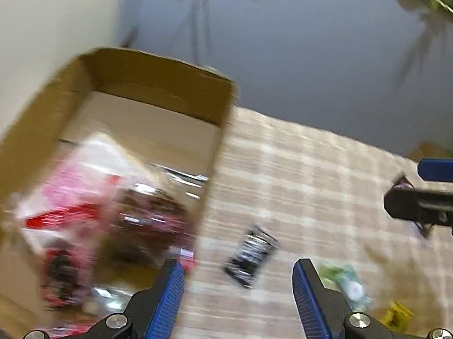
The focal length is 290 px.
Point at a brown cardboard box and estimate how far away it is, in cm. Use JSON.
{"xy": [24, 157], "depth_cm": 19.7}
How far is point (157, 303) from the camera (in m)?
0.09
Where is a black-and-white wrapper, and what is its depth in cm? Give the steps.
Location: (251, 255)
Edges: (237, 247), (263, 264)
Apparent size = sqrt((263 - 237)^2 + (264 - 247)^2) = 31 px
Physical size: about 2.6 cm
Depth = focal length * physical size / apparent size = 290 * 2.6 / 31 = 24.3 cm
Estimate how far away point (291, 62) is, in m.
0.67
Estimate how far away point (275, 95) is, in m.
0.76
